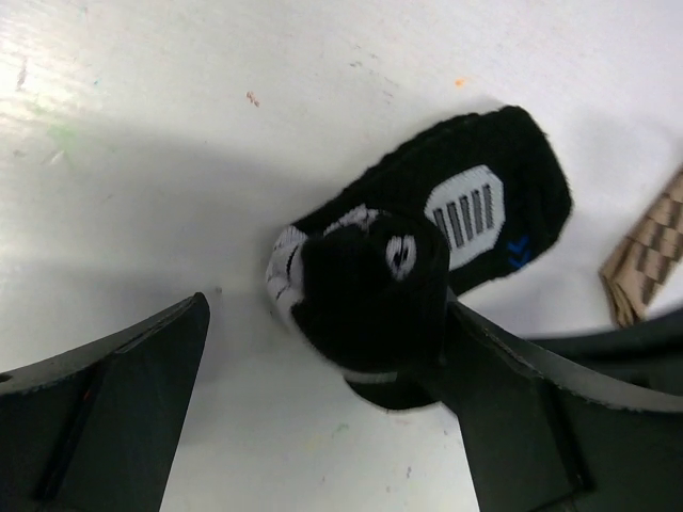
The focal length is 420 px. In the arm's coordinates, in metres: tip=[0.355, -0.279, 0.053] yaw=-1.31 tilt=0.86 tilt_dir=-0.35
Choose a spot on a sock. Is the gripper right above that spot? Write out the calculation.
Sock: pixel (467, 202)
Where the gripper would land: (323, 308)
Error right in the picture ≈ 0.090 m
Error up in the picture ≈ 0.034 m
Picture right, in the arm's axes = (cos(yaw), sin(yaw)) = (cos(-1.31), sin(-1.31)) = (0.258, -0.966)
Picture up, in the arm's axes = (-sin(yaw), cos(yaw)) = (0.966, 0.258)
Move = error right · picture right + error up · picture up = 0.090 · (0.258, -0.966) + 0.034 · (0.966, 0.258) = (0.056, -0.078) m
Target = tip + move = (0.355, -0.279) + (0.056, -0.078) = (0.411, -0.357) m
Length of the move = √(0.056² + (-0.078)²) = 0.096 m
Lined up (within 0.02 m)? 0.096 ≥ 0.02, so no
